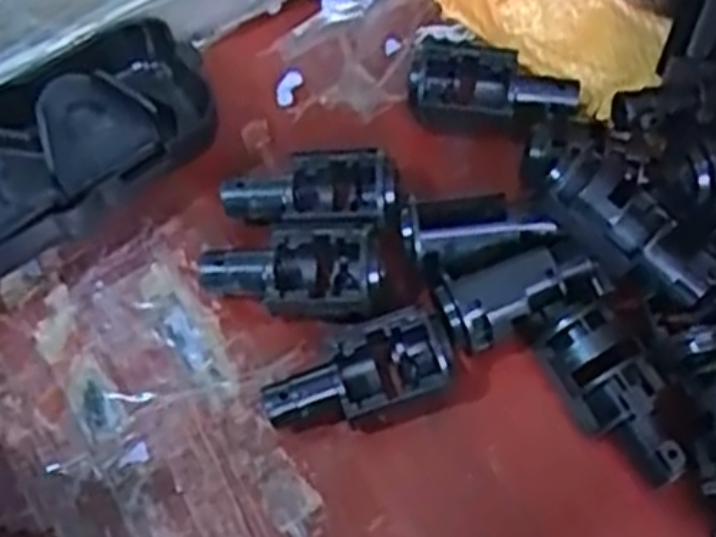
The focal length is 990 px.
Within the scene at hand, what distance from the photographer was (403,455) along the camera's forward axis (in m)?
0.279

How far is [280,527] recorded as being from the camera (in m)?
0.271

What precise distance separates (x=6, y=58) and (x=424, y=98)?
0.132 m

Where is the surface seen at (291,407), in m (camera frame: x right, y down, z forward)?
(-0.018, 0.038, 0.272)

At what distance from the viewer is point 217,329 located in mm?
300

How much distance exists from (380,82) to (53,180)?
11.2cm

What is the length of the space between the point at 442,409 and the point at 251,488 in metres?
0.058

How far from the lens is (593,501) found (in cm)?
26.7

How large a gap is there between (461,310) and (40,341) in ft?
0.418

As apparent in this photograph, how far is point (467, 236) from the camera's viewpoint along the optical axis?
0.284m

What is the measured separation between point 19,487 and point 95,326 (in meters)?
0.052

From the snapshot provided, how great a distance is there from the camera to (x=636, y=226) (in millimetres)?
263

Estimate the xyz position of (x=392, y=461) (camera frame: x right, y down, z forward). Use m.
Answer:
(0.010, 0.055, 0.278)

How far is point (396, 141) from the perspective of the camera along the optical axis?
32.7 centimetres

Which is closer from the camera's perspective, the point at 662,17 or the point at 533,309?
the point at 533,309

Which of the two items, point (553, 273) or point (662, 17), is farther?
point (662, 17)

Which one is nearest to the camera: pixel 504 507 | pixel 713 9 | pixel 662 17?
pixel 504 507

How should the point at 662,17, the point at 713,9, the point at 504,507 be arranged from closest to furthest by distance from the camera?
the point at 504,507
the point at 713,9
the point at 662,17

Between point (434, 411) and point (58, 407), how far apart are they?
110 millimetres

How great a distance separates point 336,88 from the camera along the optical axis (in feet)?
1.099

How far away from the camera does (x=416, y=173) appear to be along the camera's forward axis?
0.325 metres

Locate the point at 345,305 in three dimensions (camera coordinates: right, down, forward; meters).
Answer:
(-0.004, 0.010, 0.281)
